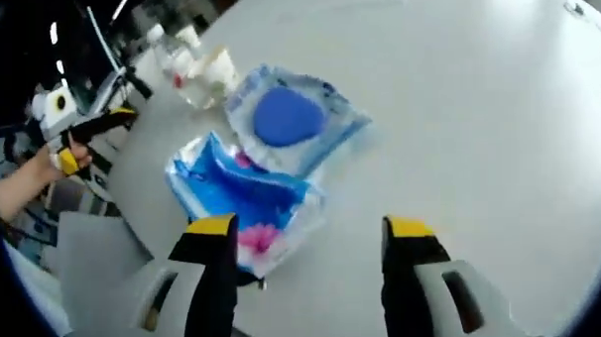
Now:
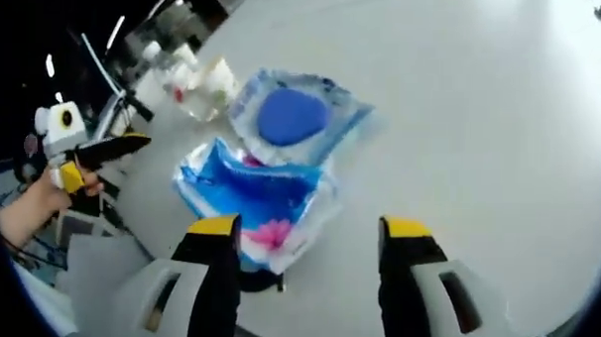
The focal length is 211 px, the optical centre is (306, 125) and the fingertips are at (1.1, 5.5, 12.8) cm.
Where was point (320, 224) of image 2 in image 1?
[305, 233]
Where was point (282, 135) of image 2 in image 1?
[276, 135]
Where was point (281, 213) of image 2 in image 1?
[268, 218]
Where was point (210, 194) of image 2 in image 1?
[202, 192]
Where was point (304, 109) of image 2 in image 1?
[302, 112]
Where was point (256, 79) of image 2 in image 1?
[256, 75]
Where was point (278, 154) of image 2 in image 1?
[270, 154]
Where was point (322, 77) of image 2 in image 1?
[323, 81]
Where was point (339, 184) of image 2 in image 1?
[328, 195]
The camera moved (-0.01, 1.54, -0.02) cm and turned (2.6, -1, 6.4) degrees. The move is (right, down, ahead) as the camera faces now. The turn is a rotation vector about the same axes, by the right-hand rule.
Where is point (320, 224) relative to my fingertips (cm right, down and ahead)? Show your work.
Match in image 1: (305, 233)
Lens distortion: too large to triangulate
Depth ~ 13.0 cm
Right of the camera ~ 0.9 cm
Down from the camera ~ 6.6 cm
Offset = (right, down, depth) - fingertips = (0.9, 6.6, 13.0) - (1.1, 5.5, 12.8) = (-0.2, 1.1, 0.2) cm
Between the fingers? maybe
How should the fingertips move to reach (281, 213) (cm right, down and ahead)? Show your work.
Match in image 1: (268, 218)
Lens distortion: too large to triangulate
Depth ~ 13.6 cm
Right of the camera ~ -1.8 cm
Down from the camera ~ 6.1 cm
Offset = (right, down, depth) - fingertips = (-1.8, 6.1, 13.6) - (1.1, 5.5, 12.8) = (-2.9, 0.6, 0.8) cm
Between the fingers? maybe
